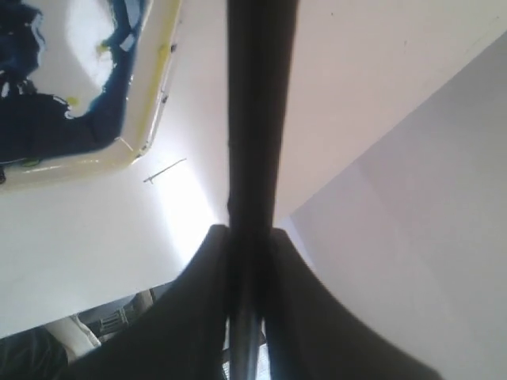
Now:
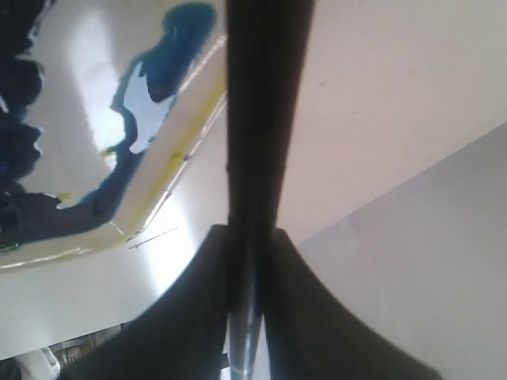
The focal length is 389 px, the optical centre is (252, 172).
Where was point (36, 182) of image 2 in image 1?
[44, 80]
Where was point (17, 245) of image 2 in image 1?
[37, 161]
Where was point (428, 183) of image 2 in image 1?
[429, 114]
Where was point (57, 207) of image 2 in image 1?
[67, 114]
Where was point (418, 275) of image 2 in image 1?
[430, 206]
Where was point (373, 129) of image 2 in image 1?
[355, 35]
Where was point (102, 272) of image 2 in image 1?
[122, 210]
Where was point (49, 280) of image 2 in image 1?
[74, 216]
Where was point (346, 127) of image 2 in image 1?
[327, 30]
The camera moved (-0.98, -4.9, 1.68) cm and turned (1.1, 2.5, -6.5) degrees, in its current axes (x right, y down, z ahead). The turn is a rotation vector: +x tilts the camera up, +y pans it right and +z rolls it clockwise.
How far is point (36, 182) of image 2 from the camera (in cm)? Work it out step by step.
Same point in image 1: (44, 80)
Lens distortion: small
With the camera's turn undone = (44, 80) rotated by (-1.1, -2.5, 6.5) degrees = (34, 61)
Disparity in y = 61 - 182 = -121 px
Pixels from centre = 61 - 172 = -111 px
Depth = (focal length × move down - pixels from centre × move ahead) / disparity = (389 × (-4.9) - (-111) × 1.68) / (-121) = (-1906.1 - (-186.48)) / (-121) = -1719.62 / (-121) = 14.2 cm
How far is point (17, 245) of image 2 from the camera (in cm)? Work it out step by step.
Same point in image 1: (37, 161)
Lens distortion: small
With the camera's turn undone = (37, 161) rotated by (-1.1, -2.5, 6.5) degrees = (17, 142)
Disparity in y = 142 - 245 = -103 px
Pixels from centre = 142 - 172 = -30 px
Depth = (focal length × move down - pixels from centre × move ahead) / disparity = (389 × (-4.9) - (-30) × 1.68) / (-103) = (-1906.1 - (-50.4)) / (-103) = -1855.7 / (-103) = 18.0 cm
